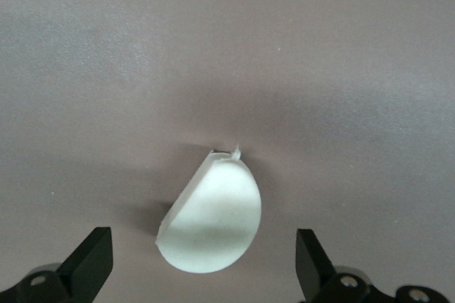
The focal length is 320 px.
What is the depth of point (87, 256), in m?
0.124
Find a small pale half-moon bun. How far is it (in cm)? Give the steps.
Location: (210, 216)
Opposite edges: (180, 269), (249, 170)
Span in pixels = √((249 - 180)² + (269 - 170)²) = 121 px
Actual span ≈ 6.1 cm
Distance from the camera = focal length × actual span / span in pixels = 320 × 6.1 / 121 = 16.1 cm
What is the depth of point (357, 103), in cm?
18.8
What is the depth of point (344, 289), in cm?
10.1
